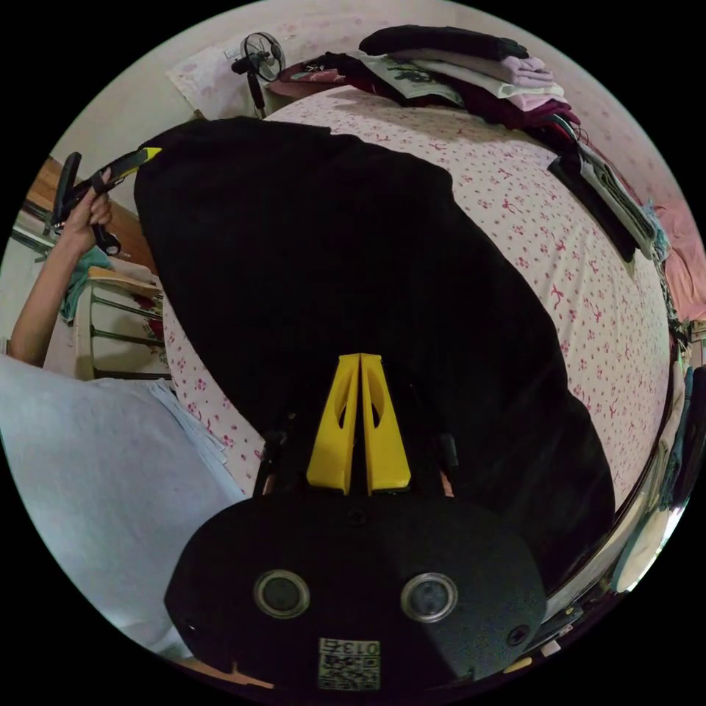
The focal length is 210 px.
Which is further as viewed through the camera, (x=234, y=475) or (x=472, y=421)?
(x=234, y=475)

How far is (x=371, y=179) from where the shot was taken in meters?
0.188

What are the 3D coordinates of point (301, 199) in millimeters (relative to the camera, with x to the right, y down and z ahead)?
(-62, -187, 197)

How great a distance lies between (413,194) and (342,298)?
150 millimetres

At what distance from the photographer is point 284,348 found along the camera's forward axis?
191 mm

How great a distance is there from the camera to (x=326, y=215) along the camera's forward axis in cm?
19.3

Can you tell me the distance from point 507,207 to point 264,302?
352 millimetres

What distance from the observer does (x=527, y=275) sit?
0.189 m

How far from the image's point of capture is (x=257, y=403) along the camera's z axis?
0.192 meters

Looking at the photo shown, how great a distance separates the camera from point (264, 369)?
0.193m

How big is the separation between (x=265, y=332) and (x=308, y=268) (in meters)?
0.078

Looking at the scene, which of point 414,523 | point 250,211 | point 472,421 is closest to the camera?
point 414,523

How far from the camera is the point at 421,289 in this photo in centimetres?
17.8

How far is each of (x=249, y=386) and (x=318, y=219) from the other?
0.632 ft

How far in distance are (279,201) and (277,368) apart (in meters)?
0.202

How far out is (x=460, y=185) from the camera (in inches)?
8.29

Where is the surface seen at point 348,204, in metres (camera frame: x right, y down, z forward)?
(-0.006, -0.168, 0.190)

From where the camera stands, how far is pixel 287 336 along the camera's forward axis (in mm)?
192

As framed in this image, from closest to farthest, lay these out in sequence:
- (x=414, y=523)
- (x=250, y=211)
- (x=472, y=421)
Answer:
1. (x=414, y=523)
2. (x=472, y=421)
3. (x=250, y=211)

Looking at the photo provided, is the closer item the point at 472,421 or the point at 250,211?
the point at 472,421

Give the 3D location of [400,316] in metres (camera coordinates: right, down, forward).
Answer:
(0.041, -0.037, 0.180)

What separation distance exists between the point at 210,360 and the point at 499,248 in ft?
1.233
